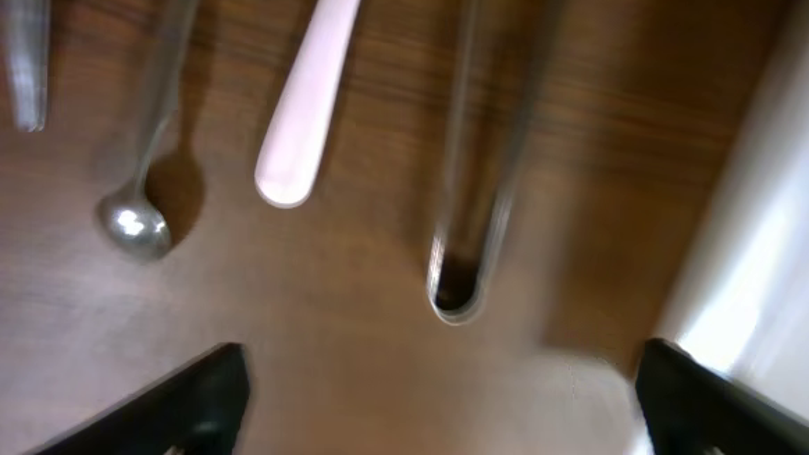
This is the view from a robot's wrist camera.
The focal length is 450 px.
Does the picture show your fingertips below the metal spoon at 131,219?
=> yes
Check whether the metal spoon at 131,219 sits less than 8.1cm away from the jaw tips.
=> no
